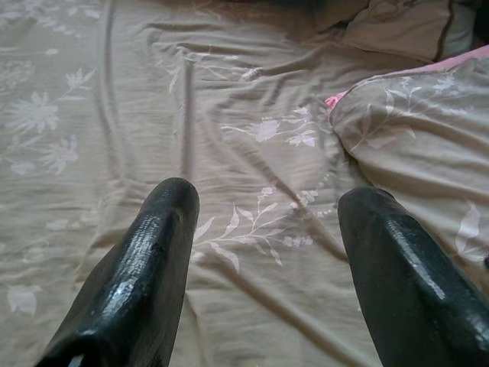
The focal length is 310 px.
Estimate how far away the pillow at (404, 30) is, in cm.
74.8
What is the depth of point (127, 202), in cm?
42.2
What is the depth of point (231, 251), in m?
0.39
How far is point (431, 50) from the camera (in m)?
0.71
